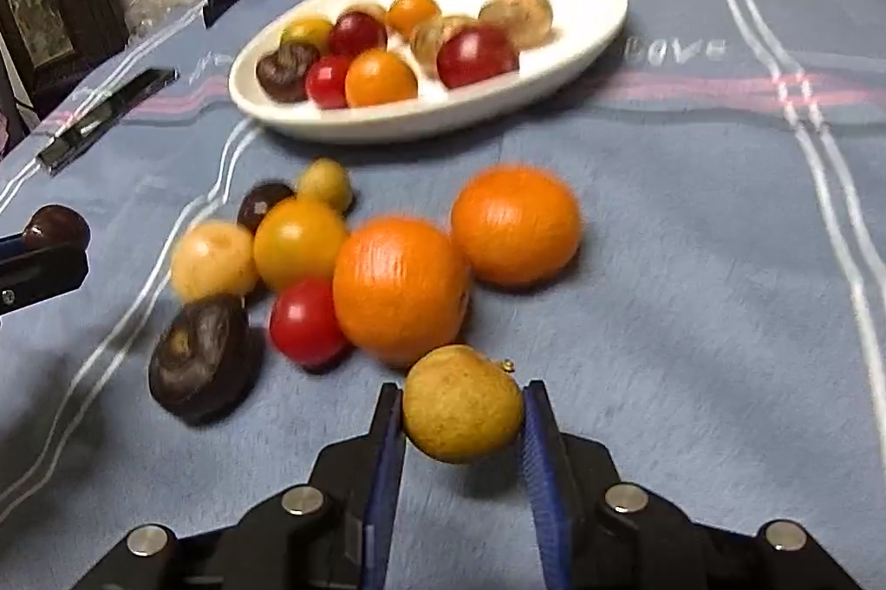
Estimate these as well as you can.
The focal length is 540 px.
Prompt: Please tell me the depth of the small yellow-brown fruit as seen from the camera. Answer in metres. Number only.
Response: 0.106

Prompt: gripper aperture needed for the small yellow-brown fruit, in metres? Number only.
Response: 0.025

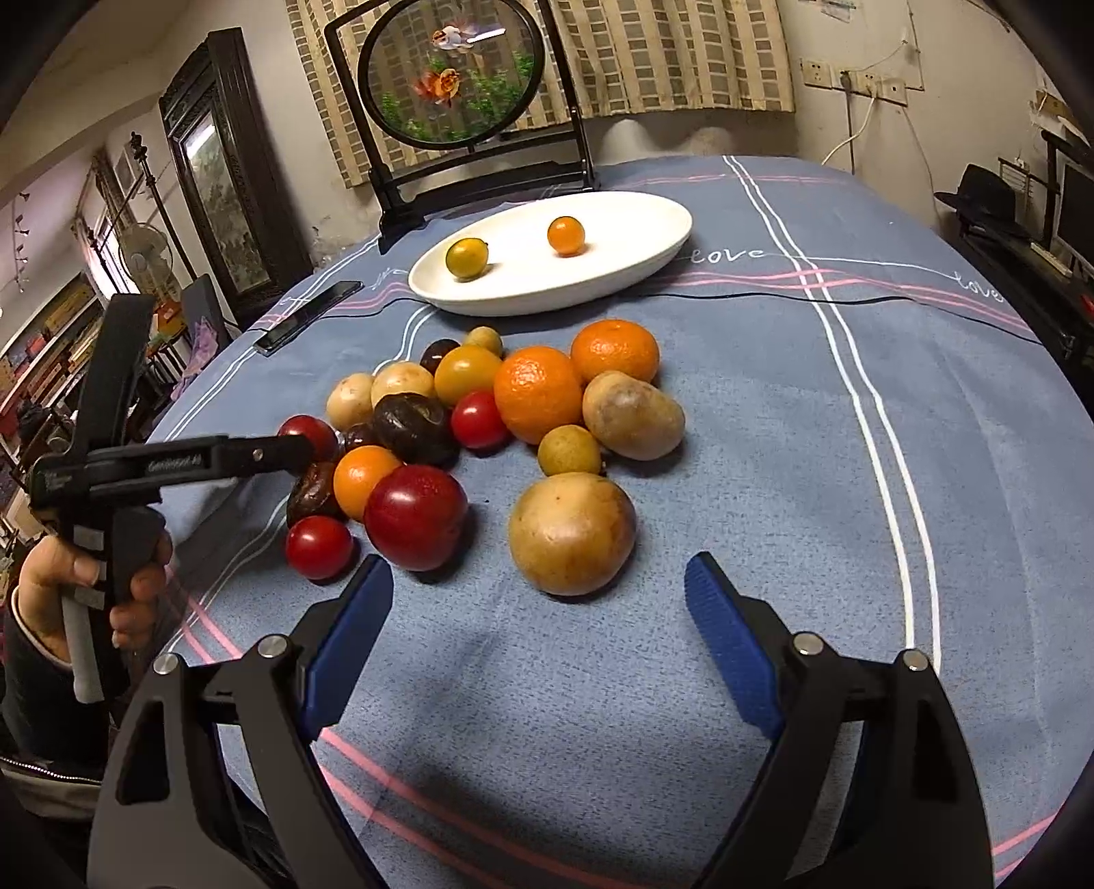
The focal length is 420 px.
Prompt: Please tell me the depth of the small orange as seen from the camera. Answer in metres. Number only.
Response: 0.342

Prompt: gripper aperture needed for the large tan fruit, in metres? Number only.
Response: 0.044

